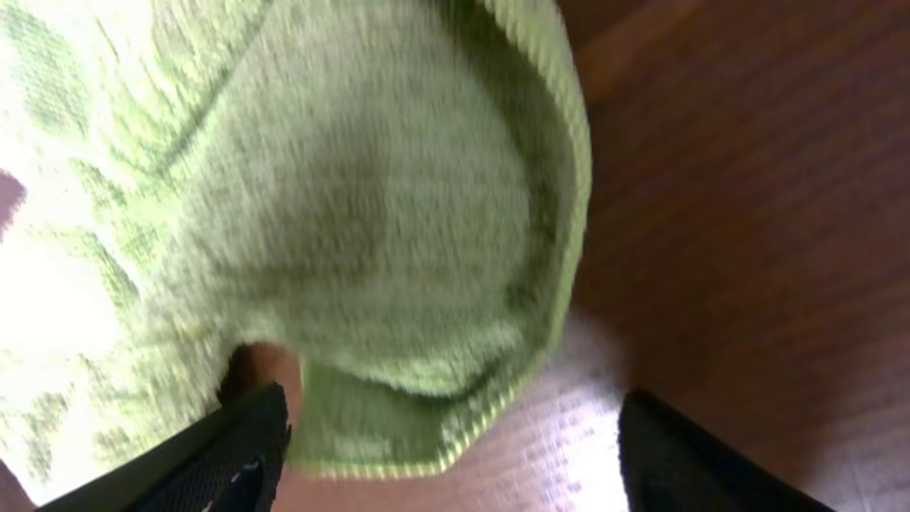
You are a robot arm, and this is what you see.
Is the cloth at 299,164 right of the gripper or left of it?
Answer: left
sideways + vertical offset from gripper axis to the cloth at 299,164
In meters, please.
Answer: 0.032 to the left, then 0.048 up
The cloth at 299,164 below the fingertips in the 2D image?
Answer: no
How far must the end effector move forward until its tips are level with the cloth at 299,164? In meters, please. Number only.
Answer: 0.024
